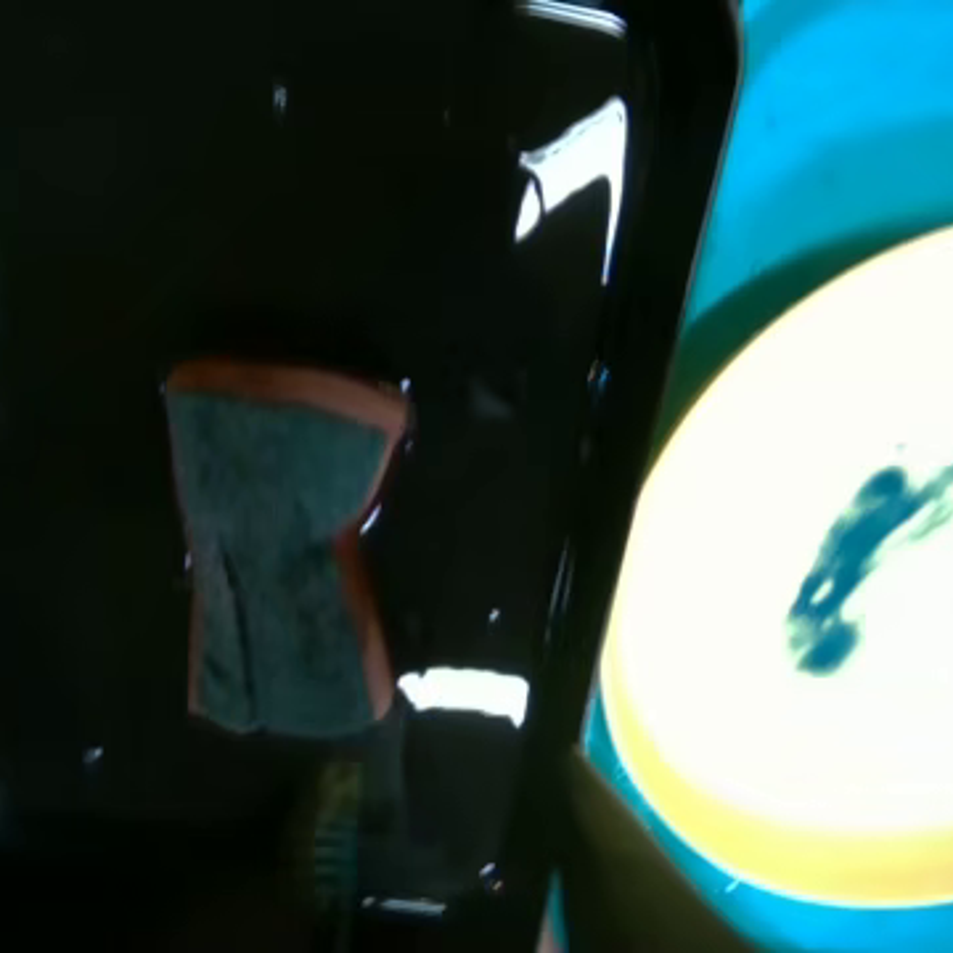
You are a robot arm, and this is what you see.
### Which is closer to the fingertips of the gripper in this image, the sponge at 287,589 or the black tray at 22,398?
sponge

### Should the smudged yellow plate at 919,533 be slid right or left to be centred horizontally, assuming the camera doesn't move?
left

### would the gripper's fingertips end up beyond the smudged yellow plate at 919,533 after going 7 inches forward?
Yep

